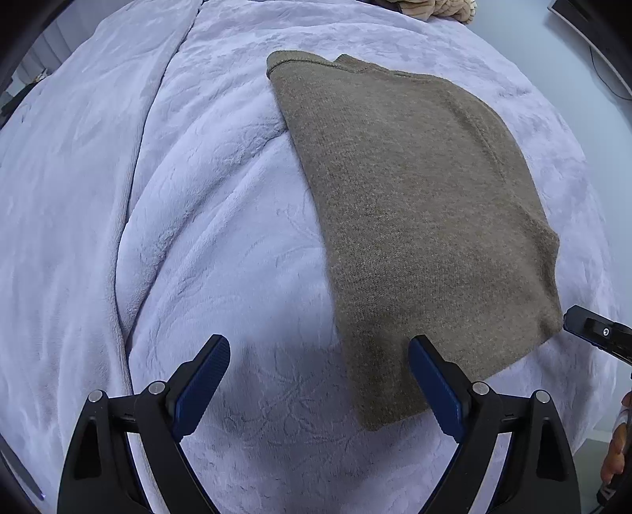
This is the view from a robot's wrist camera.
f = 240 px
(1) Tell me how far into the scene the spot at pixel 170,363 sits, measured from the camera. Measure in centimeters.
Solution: Approximately 12.3 cm.
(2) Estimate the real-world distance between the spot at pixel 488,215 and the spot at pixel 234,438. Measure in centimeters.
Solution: Somewhere around 21.7 cm.
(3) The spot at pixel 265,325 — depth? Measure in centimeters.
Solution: The depth is 13.5 cm.
